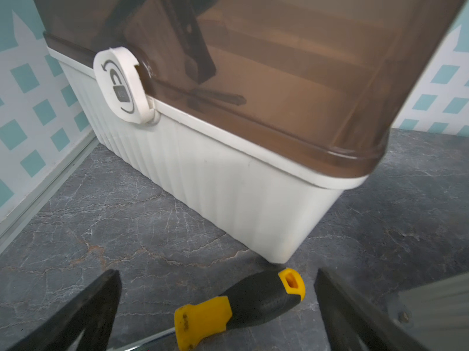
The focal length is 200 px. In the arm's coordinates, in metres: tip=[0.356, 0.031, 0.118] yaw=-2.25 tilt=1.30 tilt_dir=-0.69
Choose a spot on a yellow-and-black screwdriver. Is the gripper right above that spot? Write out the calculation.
Yellow-and-black screwdriver: at (217, 318)
Spot straight below the gripper: (213, 330)
Gap right in the picture: about 0.004 m
Gap up in the picture: about 0.007 m
Picture right, in the arm's axes = (cos(yaw), sin(yaw)) = (cos(-2.25), sin(-2.25)) = (-0.628, -0.778)
Picture up, in the arm's axes = (-sin(yaw), cos(yaw)) = (0.778, -0.628)
Move = gap right * picture right + gap up * picture up = 0.004 * (-0.628, -0.778) + 0.007 * (0.778, -0.628) = (0.003, -0.008) m
Goal = tip + move = (0.356, 0.031) + (0.003, -0.008) = (0.359, 0.023) m
Length of the move = sqrt(0.003^2 + (-0.008)^2) = 0.009 m
Lined up (within 0.02 m)? 0.009 < 0.02, so yes
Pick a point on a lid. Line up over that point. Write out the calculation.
Lid: at (297, 73)
Spot straight below the gripper: (213, 330)
Gap right in the picture: about 0.035 m
Gap up in the picture: about 0.059 m
Picture right, in the arm's axes = (cos(yaw), sin(yaw)) = (cos(-2.25), sin(-2.25)) = (-0.628, -0.778)
Picture up, in the arm's axes = (-sin(yaw), cos(yaw)) = (0.778, -0.628)
Move = gap right * picture right + gap up * picture up = 0.035 * (-0.628, -0.778) + 0.059 * (0.778, -0.628) = (0.024, -0.064) m
Goal = tip + move = (0.356, 0.031) + (0.024, -0.064) = (0.380, -0.033) m
Length of the move = sqrt(0.024^2 + (-0.064)^2) = 0.068 m
Lined up already (within 0.02 m)? 0.068 >= 0.02, so no
